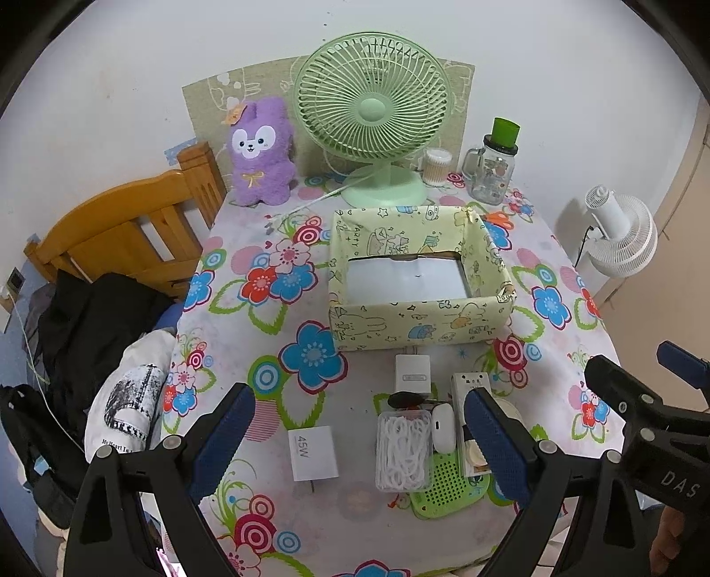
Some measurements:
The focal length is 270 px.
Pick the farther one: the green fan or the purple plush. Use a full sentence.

Of the green fan and the purple plush, the more remote from the camera is the purple plush.

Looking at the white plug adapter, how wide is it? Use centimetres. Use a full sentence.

From the image, the width of the white plug adapter is estimated at 4.1 centimeters.

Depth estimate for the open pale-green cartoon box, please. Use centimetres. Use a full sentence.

From the viewpoint of this photo, the open pale-green cartoon box is 27.2 centimeters away.

